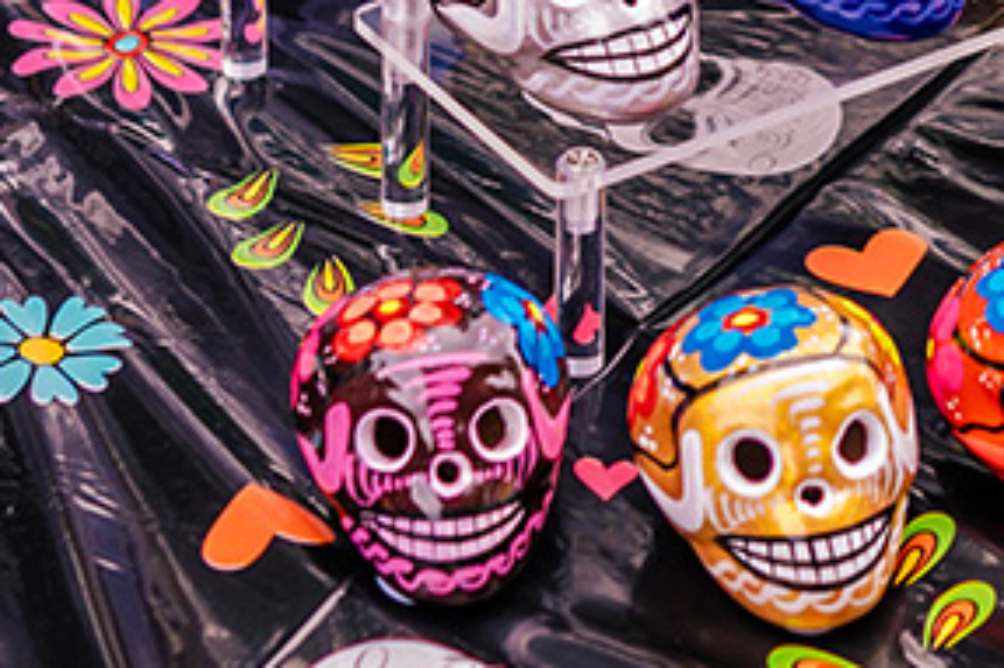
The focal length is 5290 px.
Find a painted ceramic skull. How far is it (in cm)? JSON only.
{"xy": [781, 449], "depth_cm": 120.1}
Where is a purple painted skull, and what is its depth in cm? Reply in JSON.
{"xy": [435, 424], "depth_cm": 120.1}
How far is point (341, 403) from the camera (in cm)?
121.3
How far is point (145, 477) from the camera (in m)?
1.266
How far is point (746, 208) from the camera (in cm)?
138.2
